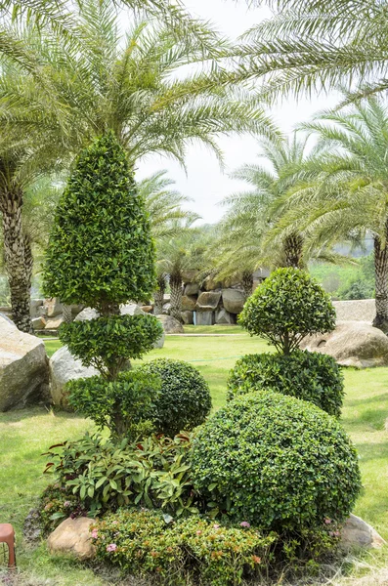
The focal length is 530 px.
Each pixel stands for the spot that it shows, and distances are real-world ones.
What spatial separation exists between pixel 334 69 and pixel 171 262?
22591mm

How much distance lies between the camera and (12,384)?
8.42 metres

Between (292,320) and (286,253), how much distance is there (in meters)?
14.0

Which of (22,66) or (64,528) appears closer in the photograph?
(64,528)

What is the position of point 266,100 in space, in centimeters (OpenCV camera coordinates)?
(107, -286, 785)

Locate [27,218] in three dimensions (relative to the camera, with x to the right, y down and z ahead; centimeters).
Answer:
(-652, -294, 2078)

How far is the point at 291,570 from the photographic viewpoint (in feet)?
11.7

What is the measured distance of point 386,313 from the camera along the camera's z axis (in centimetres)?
1697

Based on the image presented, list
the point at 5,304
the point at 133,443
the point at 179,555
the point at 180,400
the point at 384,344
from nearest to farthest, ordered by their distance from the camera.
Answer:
the point at 179,555 < the point at 133,443 < the point at 180,400 < the point at 384,344 < the point at 5,304

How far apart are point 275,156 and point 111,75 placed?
10659 mm

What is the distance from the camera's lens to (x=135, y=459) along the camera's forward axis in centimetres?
439

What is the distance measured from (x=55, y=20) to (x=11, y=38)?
2.44 feet

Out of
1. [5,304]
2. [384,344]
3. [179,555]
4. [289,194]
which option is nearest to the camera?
[179,555]

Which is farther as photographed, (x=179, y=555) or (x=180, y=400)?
(x=180, y=400)

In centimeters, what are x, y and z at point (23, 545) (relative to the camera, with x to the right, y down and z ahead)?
(-130, 194, 405)

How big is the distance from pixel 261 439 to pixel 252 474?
0.28 m

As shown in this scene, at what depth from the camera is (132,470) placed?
13.9 ft

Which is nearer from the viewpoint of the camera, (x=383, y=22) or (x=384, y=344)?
(x=383, y=22)

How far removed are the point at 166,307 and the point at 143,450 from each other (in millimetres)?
34522

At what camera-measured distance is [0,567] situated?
3.65 meters

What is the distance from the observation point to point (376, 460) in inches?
230

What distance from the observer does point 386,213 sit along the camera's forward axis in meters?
13.2

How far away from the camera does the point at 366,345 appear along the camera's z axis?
12.6 metres
